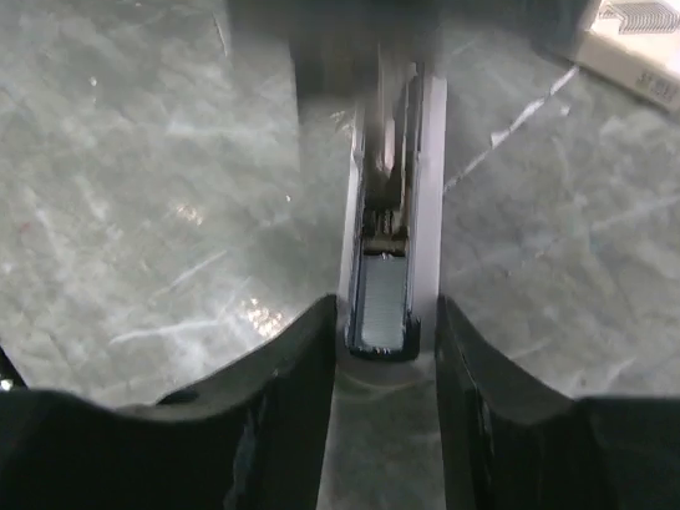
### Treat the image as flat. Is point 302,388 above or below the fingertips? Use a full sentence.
Point 302,388 appears below the fingertips in the image.

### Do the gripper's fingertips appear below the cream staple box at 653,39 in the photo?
Yes.

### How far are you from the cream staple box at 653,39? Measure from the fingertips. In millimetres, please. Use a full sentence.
Measured at the fingertips, my distance to the cream staple box at 653,39 is 115mm.

